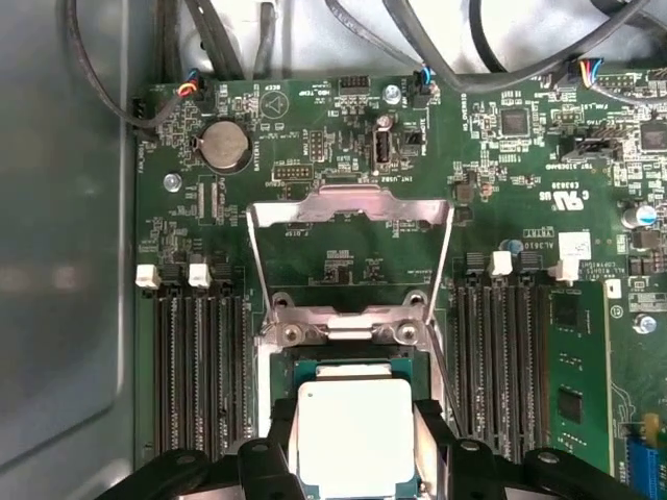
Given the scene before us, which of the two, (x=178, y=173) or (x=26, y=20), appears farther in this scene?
(x=178, y=173)

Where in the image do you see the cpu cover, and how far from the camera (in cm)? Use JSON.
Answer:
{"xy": [349, 198], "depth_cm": 12.2}

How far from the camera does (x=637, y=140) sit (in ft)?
0.56

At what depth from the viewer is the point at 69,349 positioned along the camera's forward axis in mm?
136

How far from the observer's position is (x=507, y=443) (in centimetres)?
16.4

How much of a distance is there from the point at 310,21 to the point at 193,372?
16.7 centimetres

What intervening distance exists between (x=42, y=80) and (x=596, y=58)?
0.632 feet

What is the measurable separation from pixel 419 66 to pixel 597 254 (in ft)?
0.37

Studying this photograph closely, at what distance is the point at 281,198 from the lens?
0.17m

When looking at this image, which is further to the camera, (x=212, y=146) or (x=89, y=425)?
(x=212, y=146)

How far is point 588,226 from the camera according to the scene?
0.17m

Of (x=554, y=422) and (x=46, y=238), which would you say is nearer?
(x=46, y=238)

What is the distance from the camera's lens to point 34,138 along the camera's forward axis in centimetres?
12.3

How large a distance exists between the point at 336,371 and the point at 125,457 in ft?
0.31

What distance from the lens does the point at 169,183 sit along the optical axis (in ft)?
0.58

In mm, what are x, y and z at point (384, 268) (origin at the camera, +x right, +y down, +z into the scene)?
(22, 6, 172)

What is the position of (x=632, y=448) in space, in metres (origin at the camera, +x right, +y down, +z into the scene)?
(0.120, 0.077, 0.163)

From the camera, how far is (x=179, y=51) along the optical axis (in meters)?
0.20
